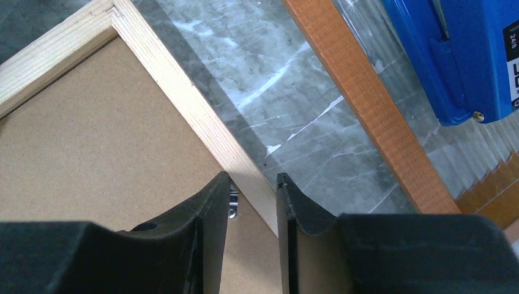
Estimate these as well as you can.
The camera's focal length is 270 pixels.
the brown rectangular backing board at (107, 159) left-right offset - left by 8.0 cm
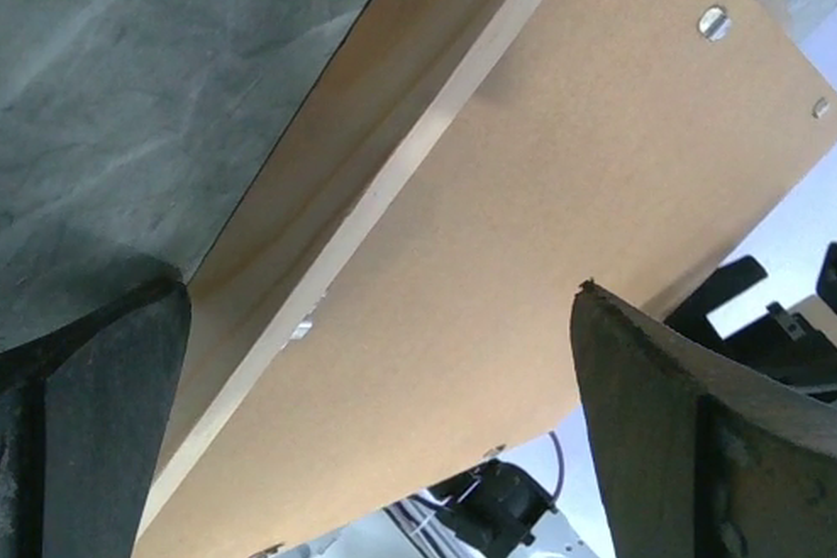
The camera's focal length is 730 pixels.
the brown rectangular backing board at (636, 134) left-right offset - right by 7.9 cm
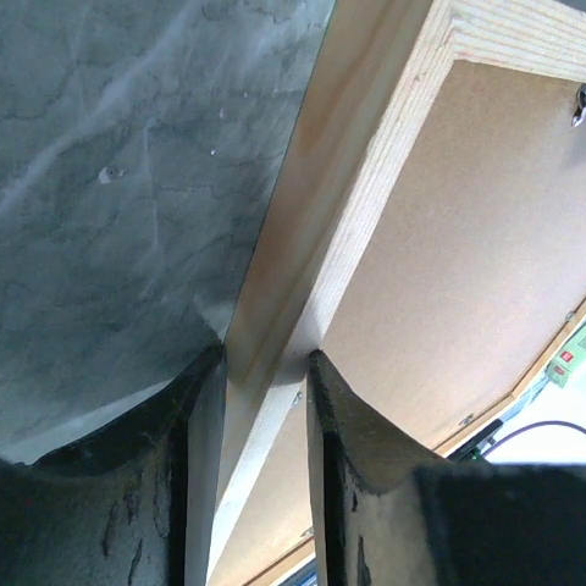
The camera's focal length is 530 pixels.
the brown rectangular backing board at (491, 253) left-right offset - right by 8.9 cm
